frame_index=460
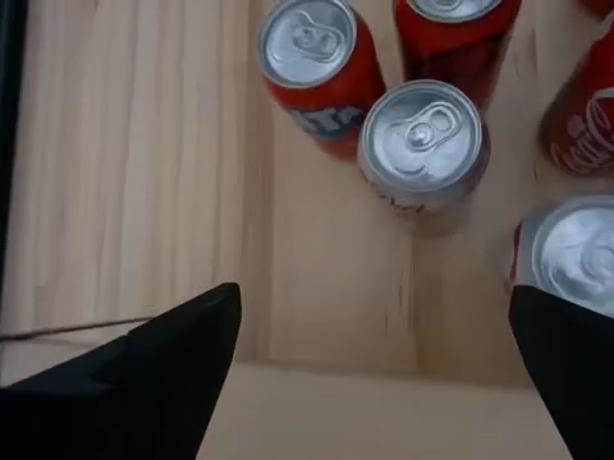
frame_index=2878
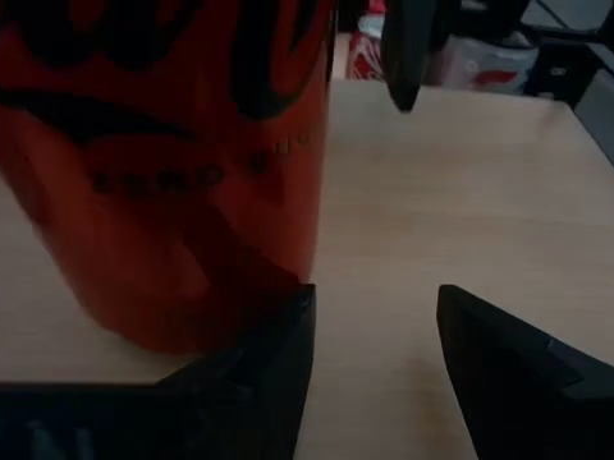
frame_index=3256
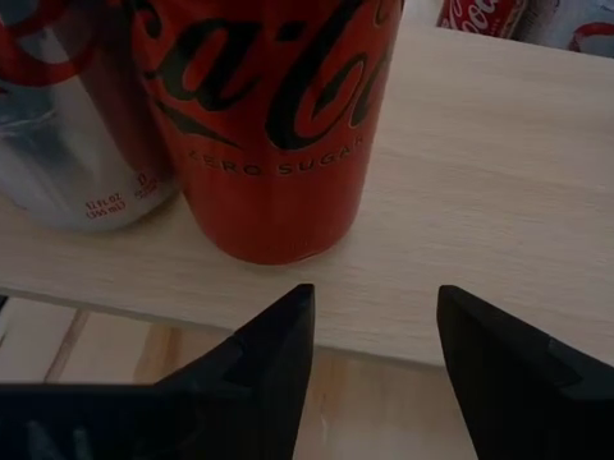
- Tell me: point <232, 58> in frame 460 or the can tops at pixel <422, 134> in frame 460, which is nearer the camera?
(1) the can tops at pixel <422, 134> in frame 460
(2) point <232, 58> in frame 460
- 1
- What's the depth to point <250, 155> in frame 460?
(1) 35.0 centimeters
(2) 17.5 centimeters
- 1
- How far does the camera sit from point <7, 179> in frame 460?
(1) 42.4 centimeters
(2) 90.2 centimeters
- 1
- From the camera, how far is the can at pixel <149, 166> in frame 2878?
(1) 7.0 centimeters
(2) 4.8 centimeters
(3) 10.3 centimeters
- 1
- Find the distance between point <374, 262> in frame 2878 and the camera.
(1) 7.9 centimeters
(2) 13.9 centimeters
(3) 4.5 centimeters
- 2
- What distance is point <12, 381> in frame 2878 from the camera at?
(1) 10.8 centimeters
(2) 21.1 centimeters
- 1
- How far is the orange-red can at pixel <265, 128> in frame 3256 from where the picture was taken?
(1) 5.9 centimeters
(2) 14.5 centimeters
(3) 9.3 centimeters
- 3
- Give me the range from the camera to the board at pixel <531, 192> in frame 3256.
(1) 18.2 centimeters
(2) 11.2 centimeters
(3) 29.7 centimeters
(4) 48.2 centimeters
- 1
